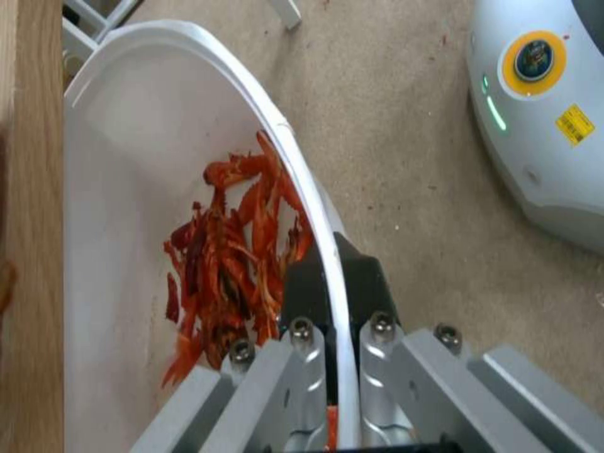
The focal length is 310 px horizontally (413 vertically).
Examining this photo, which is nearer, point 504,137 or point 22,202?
point 22,202

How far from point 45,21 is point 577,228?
28.40 inches

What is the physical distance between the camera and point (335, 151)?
88.8 centimetres

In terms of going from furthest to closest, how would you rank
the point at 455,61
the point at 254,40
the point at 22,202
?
the point at 254,40
the point at 455,61
the point at 22,202

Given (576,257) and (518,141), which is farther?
(576,257)

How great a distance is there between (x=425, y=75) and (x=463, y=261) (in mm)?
372

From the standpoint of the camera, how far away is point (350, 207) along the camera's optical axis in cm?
84.6

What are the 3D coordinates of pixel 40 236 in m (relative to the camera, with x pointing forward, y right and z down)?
(0.133, -0.112, 0.002)

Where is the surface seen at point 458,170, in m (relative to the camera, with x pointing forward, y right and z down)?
(0.737, 0.378, -0.106)

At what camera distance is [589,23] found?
454 millimetres

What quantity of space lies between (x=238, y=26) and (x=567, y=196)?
104.6cm

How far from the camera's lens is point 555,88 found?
0.466 metres

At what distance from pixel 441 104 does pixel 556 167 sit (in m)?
0.336

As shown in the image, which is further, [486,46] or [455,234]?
[455,234]

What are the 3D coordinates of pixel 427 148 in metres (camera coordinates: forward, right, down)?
(0.775, 0.319, -0.152)

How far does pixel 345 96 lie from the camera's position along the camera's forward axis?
89.7 cm

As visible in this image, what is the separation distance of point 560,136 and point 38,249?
0.623m

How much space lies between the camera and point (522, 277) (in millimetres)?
656

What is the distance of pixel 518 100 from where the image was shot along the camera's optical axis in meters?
0.494

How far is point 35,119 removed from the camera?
0.142 meters

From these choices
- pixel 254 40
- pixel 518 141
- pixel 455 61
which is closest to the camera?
pixel 518 141

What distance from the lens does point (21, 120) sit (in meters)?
0.137

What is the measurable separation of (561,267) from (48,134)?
2.683 feet
